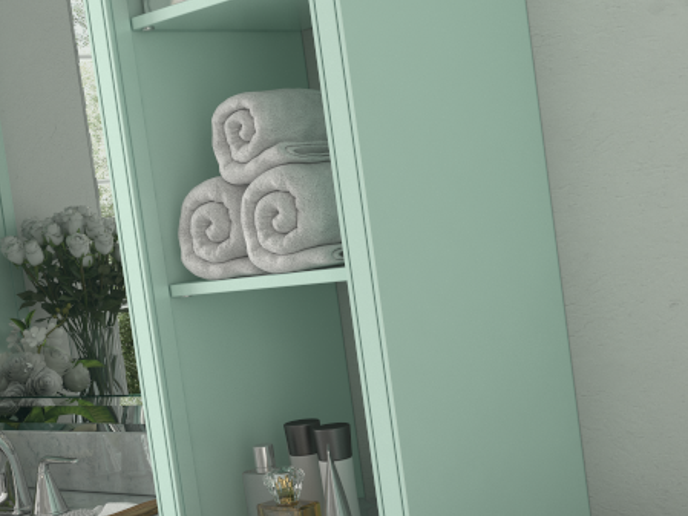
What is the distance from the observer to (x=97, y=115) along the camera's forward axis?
2.75 metres

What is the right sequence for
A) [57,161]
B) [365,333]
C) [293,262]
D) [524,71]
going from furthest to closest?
[57,161], [524,71], [293,262], [365,333]

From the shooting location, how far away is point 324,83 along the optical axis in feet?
5.89

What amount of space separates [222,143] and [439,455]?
22.1 inches

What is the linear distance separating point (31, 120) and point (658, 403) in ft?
4.95

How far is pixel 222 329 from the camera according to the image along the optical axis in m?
2.18

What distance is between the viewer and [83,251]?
112 inches

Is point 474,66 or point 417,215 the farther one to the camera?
point 474,66

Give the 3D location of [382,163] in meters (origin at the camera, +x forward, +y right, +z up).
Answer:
(1.80, 0.05, 0.12)

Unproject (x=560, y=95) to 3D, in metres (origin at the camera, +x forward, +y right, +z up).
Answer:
(2.08, 0.32, 0.24)

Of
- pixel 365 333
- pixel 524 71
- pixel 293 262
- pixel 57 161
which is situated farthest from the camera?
pixel 57 161

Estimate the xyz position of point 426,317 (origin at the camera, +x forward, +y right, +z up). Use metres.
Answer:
(1.85, 0.11, -0.08)

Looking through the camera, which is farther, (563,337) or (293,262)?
(563,337)

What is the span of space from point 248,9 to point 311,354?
2.01 feet

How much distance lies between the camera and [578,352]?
211cm

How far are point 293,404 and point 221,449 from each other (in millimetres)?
185

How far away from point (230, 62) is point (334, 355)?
0.54m

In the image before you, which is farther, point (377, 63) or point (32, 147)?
point (32, 147)

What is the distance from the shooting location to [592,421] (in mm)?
2106

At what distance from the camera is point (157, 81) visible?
2114mm

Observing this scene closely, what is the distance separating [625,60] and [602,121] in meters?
0.09

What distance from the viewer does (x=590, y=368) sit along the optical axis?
2098mm

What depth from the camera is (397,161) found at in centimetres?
183
